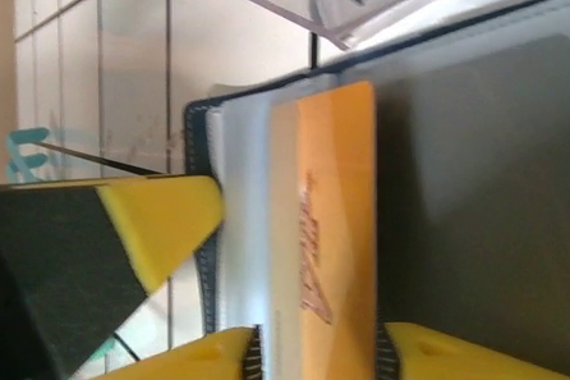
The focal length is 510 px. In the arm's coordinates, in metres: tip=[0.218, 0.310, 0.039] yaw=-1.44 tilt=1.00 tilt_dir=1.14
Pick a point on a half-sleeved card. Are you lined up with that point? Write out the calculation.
Half-sleeved card: at (323, 237)
Spot straight below the gripper: (353, 341)
Offset right in the image ≈ -0.010 m
Offset up in the image ≈ 0.019 m
Image right, in the arm's axes = (cos(yaw), sin(yaw)) = (cos(-1.44), sin(-1.44)) = (0.130, -0.991)
Image up, in the arm's axes = (-sin(yaw), cos(yaw)) = (0.991, 0.130)
Move = offset right * image right + offset up * image up = -0.010 * (0.130, -0.991) + 0.019 * (0.991, 0.130) = (0.018, 0.012) m
Target = tip + move = (0.218, 0.310) + (0.018, 0.012) = (0.236, 0.322) m
Distance to move = sqrt(0.018^2 + 0.012^2) = 0.022 m
Lined up (within 0.02 m)? 0.022 >= 0.02, so no
